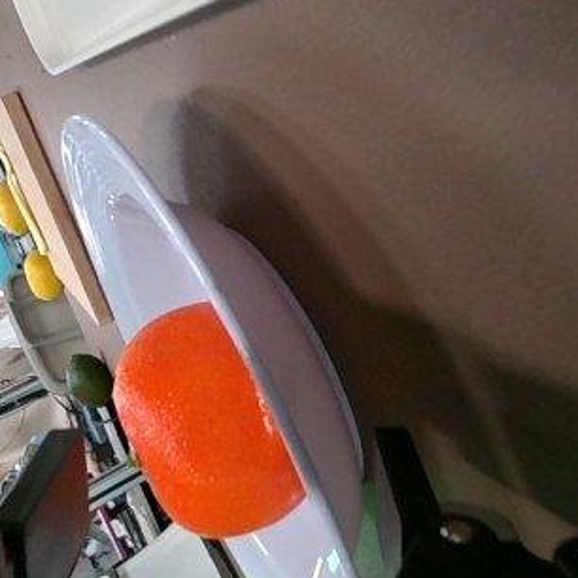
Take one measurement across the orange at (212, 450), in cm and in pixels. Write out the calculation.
Real span ~ 7.0 cm
Opposite edges: (146, 325), (254, 531)
Span in the image = sqrt((254 - 146)**2 + (531 - 325)**2) = 233 px
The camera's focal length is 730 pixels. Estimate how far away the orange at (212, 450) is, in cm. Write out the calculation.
Distance = focal length * real span / span in the image = 730 * 7.0 / 233 = 21.9 cm
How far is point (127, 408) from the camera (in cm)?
22.7
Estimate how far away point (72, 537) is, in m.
0.146
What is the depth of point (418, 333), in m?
0.165
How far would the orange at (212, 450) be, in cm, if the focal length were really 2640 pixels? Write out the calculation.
Distance = focal length * real span / span in the image = 2640 * 7.0 / 233 = 79.3 cm
